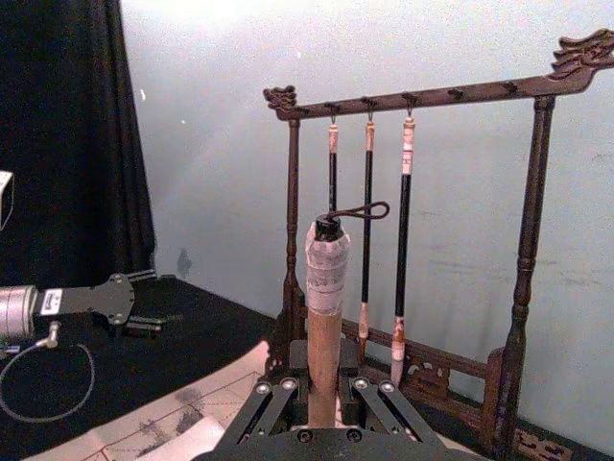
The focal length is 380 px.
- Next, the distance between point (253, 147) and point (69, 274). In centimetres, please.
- About 60.2 centimetres, straight-line.
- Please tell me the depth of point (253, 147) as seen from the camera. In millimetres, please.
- Depth: 677 millimetres.
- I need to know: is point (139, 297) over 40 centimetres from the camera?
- Yes
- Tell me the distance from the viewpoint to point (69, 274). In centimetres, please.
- Maybe 92.1 centimetres.
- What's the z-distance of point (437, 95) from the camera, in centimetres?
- Its depth is about 31.2 centimetres.
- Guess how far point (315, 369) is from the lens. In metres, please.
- I'd estimate 0.141 metres.
